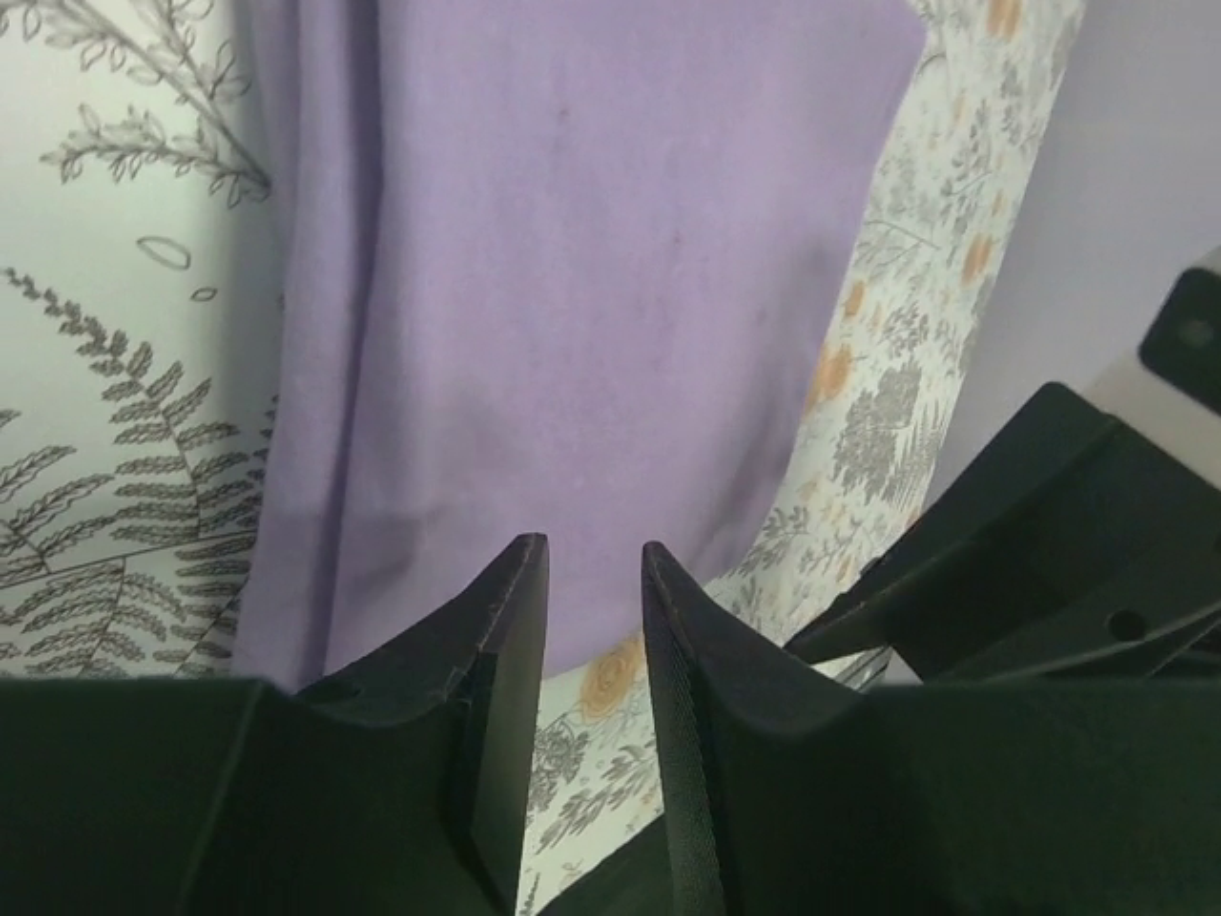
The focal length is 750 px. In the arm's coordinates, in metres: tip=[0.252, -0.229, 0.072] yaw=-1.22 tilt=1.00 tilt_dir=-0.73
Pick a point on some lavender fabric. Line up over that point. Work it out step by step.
Lavender fabric: pixel (569, 214)
Where the gripper would land: (471, 506)
Gap right in the image ≈ 0.032 m
Gap up in the image ≈ 0.059 m
Image right, in the arm's axes = (cos(yaw), sin(yaw)) = (cos(-1.22), sin(-1.22)) = (0.344, -0.939)
Image up, in the arm's axes = (-sin(yaw), cos(yaw)) = (0.939, 0.344)
Move = gap right * image right + gap up * image up = 0.032 * (0.344, -0.939) + 0.059 * (0.939, 0.344) = (0.066, -0.010) m
Target = tip + move = (0.252, -0.229) + (0.066, -0.010) = (0.318, -0.239) m
Length of the move = sqrt(0.066^2 + (-0.010)^2) = 0.067 m
Lined up to begin with (within 0.02 m)? 0.067 >= 0.02, so no
